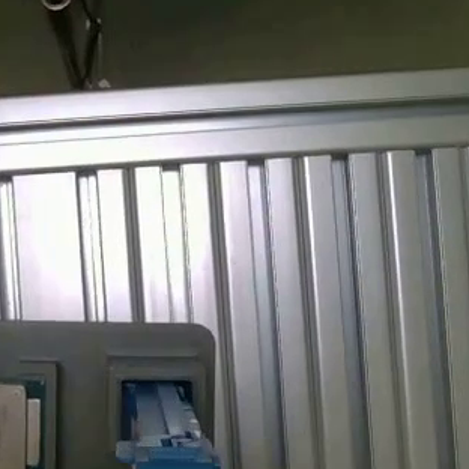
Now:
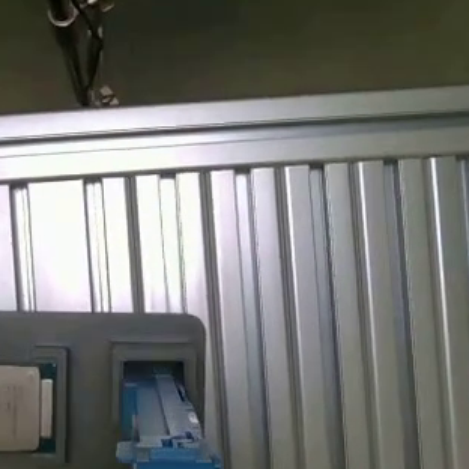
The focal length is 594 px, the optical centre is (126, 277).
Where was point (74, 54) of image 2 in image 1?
[70, 45]
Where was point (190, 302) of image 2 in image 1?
[196, 310]
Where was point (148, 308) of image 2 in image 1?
[148, 318]
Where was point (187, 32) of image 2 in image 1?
[188, 25]
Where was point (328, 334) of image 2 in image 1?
[353, 345]
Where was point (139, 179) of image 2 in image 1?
[138, 171]
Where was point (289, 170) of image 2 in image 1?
[308, 160]
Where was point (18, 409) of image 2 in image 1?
[1, 434]
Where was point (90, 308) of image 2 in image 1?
[84, 317]
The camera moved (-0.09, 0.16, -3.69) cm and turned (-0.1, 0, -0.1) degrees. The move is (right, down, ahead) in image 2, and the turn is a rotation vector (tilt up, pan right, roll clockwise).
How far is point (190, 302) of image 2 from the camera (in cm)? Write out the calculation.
In image 1: (196, 310)
Lens distortion: small
Without the rotation = (196, 310) rotated by (0.1, 0, 0.1) degrees = (196, 309)
Shift in y = 309 - 302 = 7 px, too small to triangulate
Estimated depth ≈ 31.3 cm
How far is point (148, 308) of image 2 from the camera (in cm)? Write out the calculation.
In image 1: (148, 318)
Lens distortion: small
Without the rotation = (148, 318) rotated by (0.1, 0, 0.1) degrees = (148, 317)
Shift in y = 317 - 308 = 9 px, too small to triangulate
Estimated depth ≈ 31.2 cm
